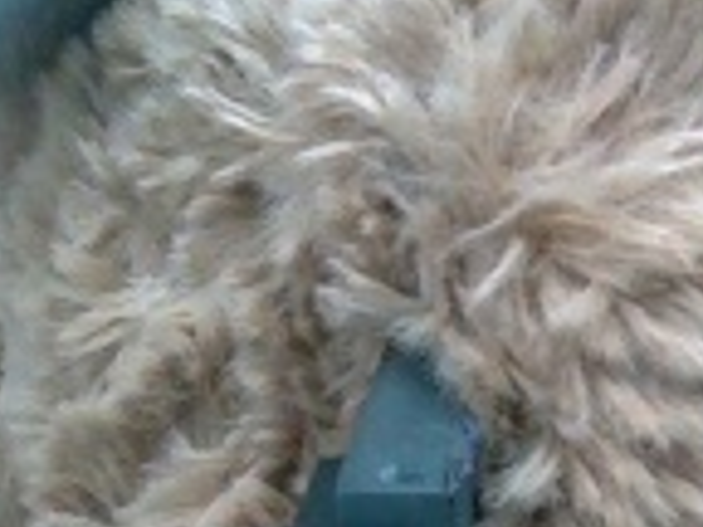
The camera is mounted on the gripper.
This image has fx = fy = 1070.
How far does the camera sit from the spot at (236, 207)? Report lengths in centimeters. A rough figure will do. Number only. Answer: 10
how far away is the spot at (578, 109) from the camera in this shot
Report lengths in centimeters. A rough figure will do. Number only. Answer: 8
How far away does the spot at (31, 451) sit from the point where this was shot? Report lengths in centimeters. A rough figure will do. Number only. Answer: 10
